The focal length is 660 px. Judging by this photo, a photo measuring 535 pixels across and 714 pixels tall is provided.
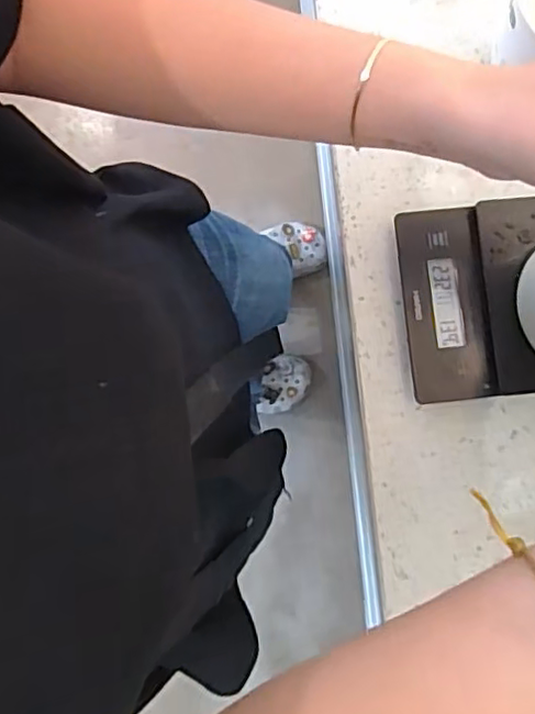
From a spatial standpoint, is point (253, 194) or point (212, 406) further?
point (253, 194)

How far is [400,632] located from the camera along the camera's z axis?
0.269 meters

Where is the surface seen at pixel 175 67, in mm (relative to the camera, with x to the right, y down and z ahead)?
(-39, -121, 264)

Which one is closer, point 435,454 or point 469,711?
point 469,711

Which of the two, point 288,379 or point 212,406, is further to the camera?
point 288,379

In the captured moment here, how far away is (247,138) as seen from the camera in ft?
3.805

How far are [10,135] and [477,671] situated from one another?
10.66 inches

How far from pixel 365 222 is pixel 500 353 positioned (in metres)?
0.120

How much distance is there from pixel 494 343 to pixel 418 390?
0.056 metres

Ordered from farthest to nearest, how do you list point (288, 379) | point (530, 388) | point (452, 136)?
point (288, 379), point (530, 388), point (452, 136)

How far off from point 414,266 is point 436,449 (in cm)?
11.6

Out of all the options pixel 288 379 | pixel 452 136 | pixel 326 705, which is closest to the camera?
pixel 452 136

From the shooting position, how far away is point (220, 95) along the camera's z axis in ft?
0.873

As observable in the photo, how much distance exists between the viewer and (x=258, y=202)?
1.216 meters

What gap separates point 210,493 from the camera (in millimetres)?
390

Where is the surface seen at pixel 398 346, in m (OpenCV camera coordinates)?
(0.086, -0.008, 0.431)

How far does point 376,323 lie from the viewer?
1.414 ft

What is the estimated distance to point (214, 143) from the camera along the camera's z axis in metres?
1.175

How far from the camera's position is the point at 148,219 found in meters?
0.440

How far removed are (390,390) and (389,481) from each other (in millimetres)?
55

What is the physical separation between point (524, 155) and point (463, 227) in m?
0.198

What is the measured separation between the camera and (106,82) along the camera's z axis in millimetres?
285

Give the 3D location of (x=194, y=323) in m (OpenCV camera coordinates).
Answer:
(-0.044, -0.024, 0.424)
